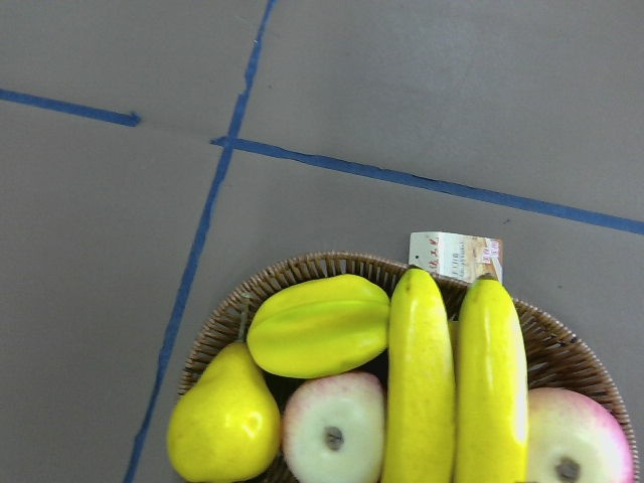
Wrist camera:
Query: Tell me how far it is between pixel [464, 51] and pixel [408, 458].
(A) 3.1 inches
(B) 26.3 inches
(C) 6.3 inches
(D) 12.9 inches
Result: (D)
Query: Pixel [64, 162] to pixel [545, 176], how far?
(A) 30.5 inches
(B) 16.4 inches
(C) 8.8 inches
Result: (B)
Query: What's the additional depth of pixel [545, 176] compared with pixel [408, 458]?
(A) 4.6 inches
(B) 13.4 inches
(C) 7.8 inches
(D) 22.8 inches
Result: (A)
Query: What depth does the camera see pixel [464, 51] at?
(A) 15.8 inches
(B) 7.5 inches
Result: (A)
Query: How far does pixel [64, 162] lie from the point of view of this shot?
(A) 16.5 inches
(B) 25.1 inches
Result: (A)
Query: From the viewpoint of this shot, is pixel [160, 131] under 40 inches away?
(A) Yes
(B) No
Result: (A)
Query: I'd like to know the distance between pixel [182, 218] and pixel [160, 131].
(A) 8.5 inches
(B) 3.3 inches
(C) 2.1 inches
(D) 5.3 inches
Result: (B)
